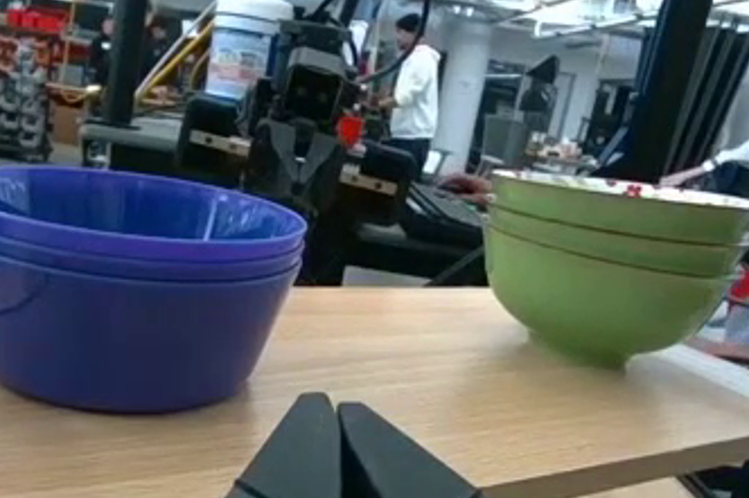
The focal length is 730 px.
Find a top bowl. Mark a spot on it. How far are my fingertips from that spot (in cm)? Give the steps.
Where the fingertips would meet: pixel (344, 433), depth ≈ 11.0 cm
Top bowl: pixel (635, 208), depth ≈ 32.7 cm
Ahead = object depth - fingertip depth = 32.7 - 11.0 = 21.7 cm
Right of the fingertips ≈ 15.1 cm
Down from the fingertips ≈ -6.3 cm
Straight-line distance = sqrt(ahead^2 + right^2 + down^2) = sqrt(21.7^2 + 15.1^2 + (-6.3)^2) = 27.2 cm
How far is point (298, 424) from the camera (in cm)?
9.4
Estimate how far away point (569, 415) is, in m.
0.292
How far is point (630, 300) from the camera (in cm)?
34.3
